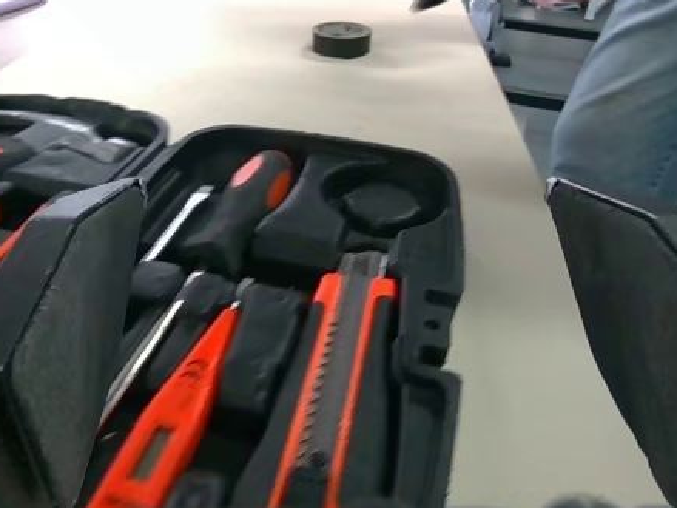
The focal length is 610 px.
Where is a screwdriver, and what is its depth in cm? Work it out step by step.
Pixel: (161, 445)
Opposite edges: (143, 411), (198, 443)
Size in the image = √((198 - 143)² + (443 - 411)²) = 64 px
Physical size ≈ 1.8 cm
Depth = focal length · physical size / size in the image = 610 · 1.8 / 64 = 17.2 cm
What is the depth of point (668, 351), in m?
0.070
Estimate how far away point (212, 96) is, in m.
0.413
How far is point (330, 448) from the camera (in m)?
0.167
